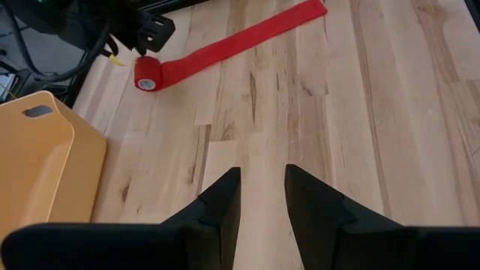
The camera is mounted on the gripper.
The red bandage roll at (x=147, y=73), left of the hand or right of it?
The red bandage roll at (x=147, y=73)? left.
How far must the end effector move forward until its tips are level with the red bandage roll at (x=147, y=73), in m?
0.36 meters more.
